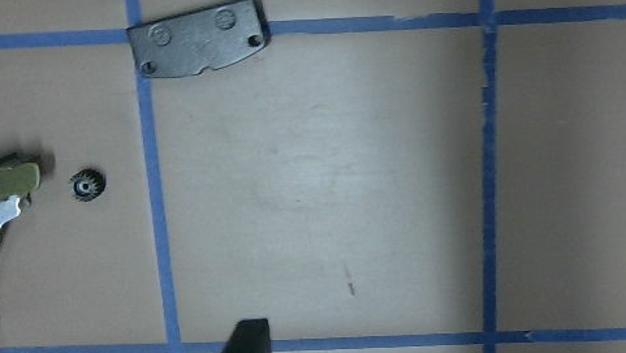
Is the gap between the fingertips and the small black bearing gear smaller than 200 millimeters? Answer yes or no.
no
